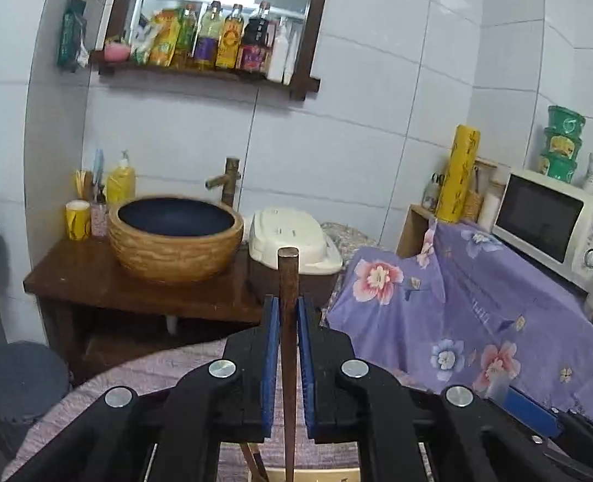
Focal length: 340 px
- Compare the depth of the surface at (225, 108) and the surface at (215, 244); which is closer to the camera?
= surface at (215, 244)
- What is the depth value of the surface at (40, 382)? Measure in meters. Leave out the unit.
= 0.646
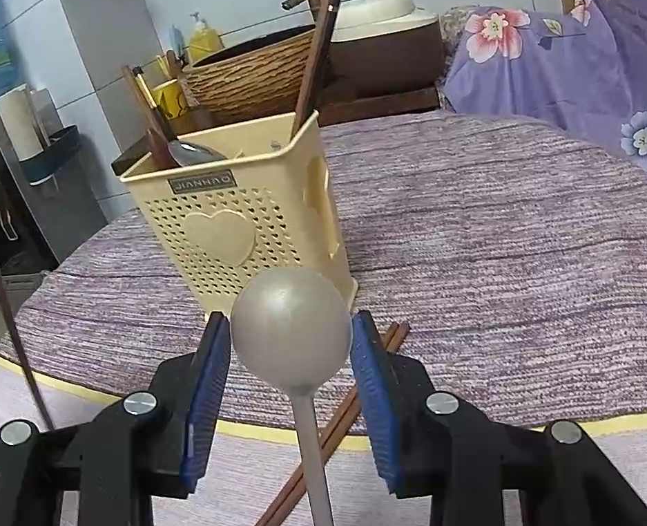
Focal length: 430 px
- Compare the depth of the surface at (143, 181) and the surface at (391, 319); which is closer to the camera?
= surface at (143, 181)
- What is the depth value of the surface at (101, 102)? Measure in meters. Leave out the unit.
= 0.924
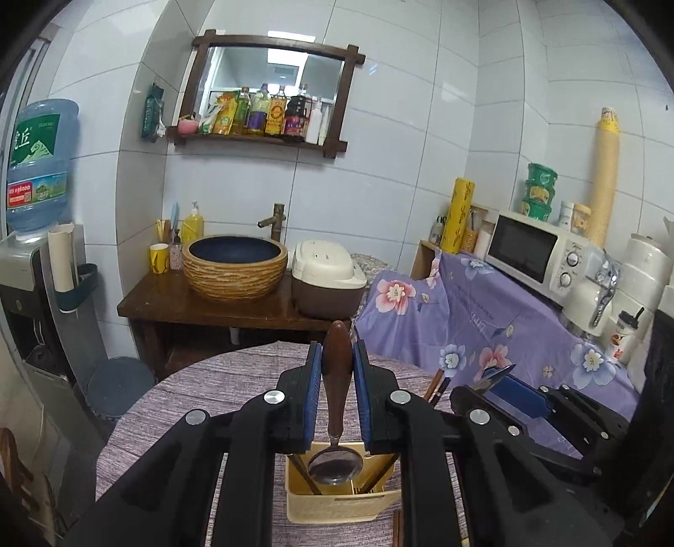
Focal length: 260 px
- Compare the depth of the surface at (416, 463) and the surface at (327, 261); which is closer to the camera?
= surface at (416, 463)
- What is the depth value of the surface at (178, 288)? Measure in meters. Leave out the unit.
= 0.795
